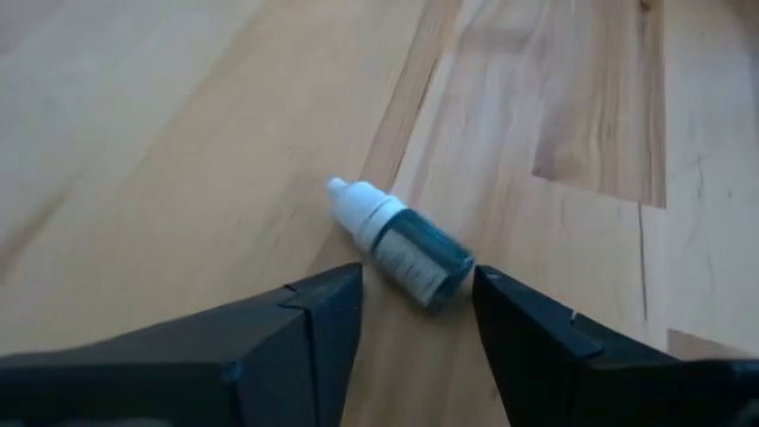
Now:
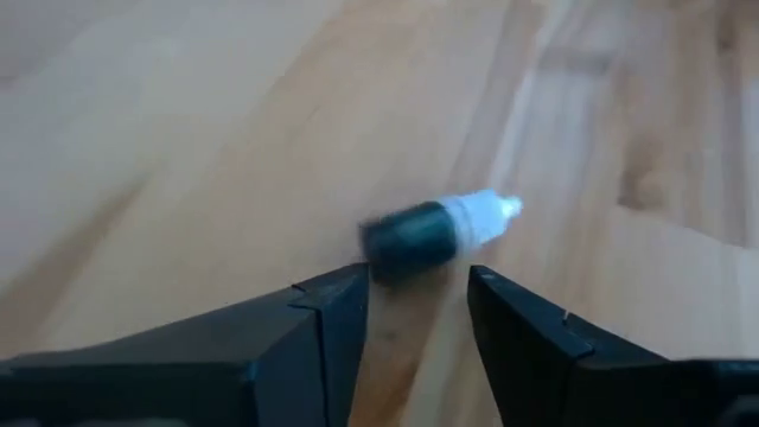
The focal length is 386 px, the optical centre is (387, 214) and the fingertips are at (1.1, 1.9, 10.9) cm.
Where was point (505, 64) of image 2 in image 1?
[423, 50]
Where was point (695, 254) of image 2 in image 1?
[610, 218]
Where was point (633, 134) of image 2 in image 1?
[551, 107]
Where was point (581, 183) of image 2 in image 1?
[497, 158]
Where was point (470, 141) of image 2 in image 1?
[385, 128]
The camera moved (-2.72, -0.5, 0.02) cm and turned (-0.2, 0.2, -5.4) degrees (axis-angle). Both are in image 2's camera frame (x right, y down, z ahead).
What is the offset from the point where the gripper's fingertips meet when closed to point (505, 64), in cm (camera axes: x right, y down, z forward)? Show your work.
Same point in image 1: (423, 50)
Lens distortion: small
Corrected for the turn = (423, 50) rotated by (0.2, -0.2, 5.4) degrees = (437, 53)
Parallax in x = 437 − 505 = -68 px
Pixels from centre = 437 − 387 = 50 px
Depth = (focal length × move right − pixels from centre × move ahead) / parallax = (386 × (-2.72) − 50 × 0.02) / (-68) = (-1049.92 − 1) / (-68) = -1050.92 / (-68) = 15.5 cm
Right of the camera = (x − centre x) × depth / focal length = (505 − 387) × 15.5 / 386 = 4.7 cm
Down from the camera = (y − centre y) × depth / focal length = (64 − 214) × 15.5 / 386 = -6.0 cm
From the fingertips = (right, down, depth) − fingertips = (4.7, -6.0, 15.5) − (1.1, 1.9, 10.9) = (3.6, -7.9, 4.6) cm
Between the fingers? no
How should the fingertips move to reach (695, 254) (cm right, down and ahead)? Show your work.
Same point in image 1: (610, 218)
Lens distortion: small
Corrected for the turn = (610, 218) rotated by (0.2, -0.2, 5.4) degrees = (607, 238)
Parallax in x = 607 − 695 = -88 px
Pixels from centre = 607 − 387 = 220 px
Depth = (focal length × move right − pixels from centre × move ahead) / parallax = (386 × (-2.72) − 220 × 0.02) / (-88) = (-1049.92 − 4.4) / (-88) = -1054.32 / (-88) = 12.0 cm
Right of the camera = (x − centre x) × depth / focal length = (695 − 387) × 12.0 / 386 = 9.6 cm
Down from the camera = (y − centre y) × depth / focal length = (254 − 214) × 12.0 / 386 = 1.2 cm
From the fingertips = (right, down, depth) − fingertips = (9.6, 1.2, 12.0) − (1.1, 1.9, 10.9) = (8.5, -0.7, 1.1) cm
Between the fingers? no
